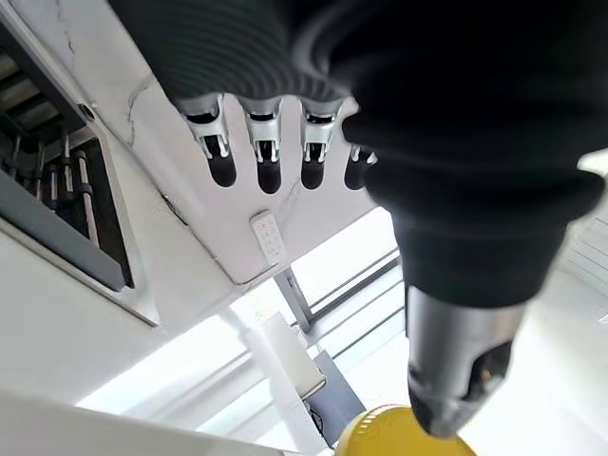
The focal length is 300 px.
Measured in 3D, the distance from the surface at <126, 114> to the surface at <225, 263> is 46.6 cm.
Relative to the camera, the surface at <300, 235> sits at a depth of 100.3 cm.
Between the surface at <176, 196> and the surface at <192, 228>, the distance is 10.0 cm.
